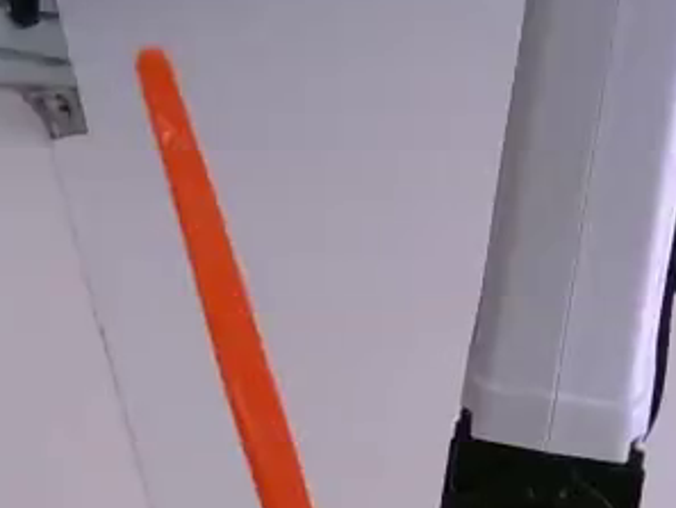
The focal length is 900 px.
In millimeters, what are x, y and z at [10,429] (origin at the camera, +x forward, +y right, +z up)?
(694, -250, -135)

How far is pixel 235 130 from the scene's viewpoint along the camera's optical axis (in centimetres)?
82.1

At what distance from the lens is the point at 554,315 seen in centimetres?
25.2

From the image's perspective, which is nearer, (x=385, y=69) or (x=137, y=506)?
(x=385, y=69)

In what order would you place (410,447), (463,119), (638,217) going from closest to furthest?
(638,217)
(463,119)
(410,447)

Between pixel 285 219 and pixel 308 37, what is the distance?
0.157 meters

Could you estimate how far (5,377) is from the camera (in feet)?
2.320

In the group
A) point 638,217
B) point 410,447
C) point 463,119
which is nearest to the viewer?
point 638,217

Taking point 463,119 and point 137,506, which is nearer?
point 463,119

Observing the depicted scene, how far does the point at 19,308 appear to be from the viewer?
0.746m

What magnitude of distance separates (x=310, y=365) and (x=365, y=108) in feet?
0.783

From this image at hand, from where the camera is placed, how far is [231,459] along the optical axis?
34.27 inches

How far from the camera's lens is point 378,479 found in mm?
849

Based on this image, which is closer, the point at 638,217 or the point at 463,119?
the point at 638,217

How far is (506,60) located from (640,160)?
54.6 cm

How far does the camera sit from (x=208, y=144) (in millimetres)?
827

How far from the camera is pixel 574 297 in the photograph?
0.825 feet

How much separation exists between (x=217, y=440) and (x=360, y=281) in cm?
21.4

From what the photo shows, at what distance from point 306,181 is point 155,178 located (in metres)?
0.137

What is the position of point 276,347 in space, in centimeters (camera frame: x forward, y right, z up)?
(84.4, -5.7, -8.9)

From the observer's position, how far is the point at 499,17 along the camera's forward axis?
772 millimetres

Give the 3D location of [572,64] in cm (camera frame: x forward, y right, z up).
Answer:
(25.5, 6.6, 5.3)

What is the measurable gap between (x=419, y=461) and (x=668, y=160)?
63.1cm
